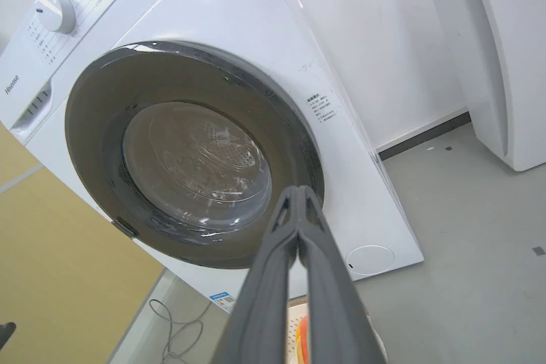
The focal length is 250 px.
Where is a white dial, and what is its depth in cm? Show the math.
Location: (54, 14)
Edges: (37, 16), (75, 16)
Span in the image = 75 - 37 = 38 px
Physical span: about 5.9 cm
Depth = focal length * physical span / span in the image = 250 * 5.9 / 38 = 38.8 cm
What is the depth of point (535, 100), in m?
0.513
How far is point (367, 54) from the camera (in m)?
0.815
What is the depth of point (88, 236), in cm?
101.7
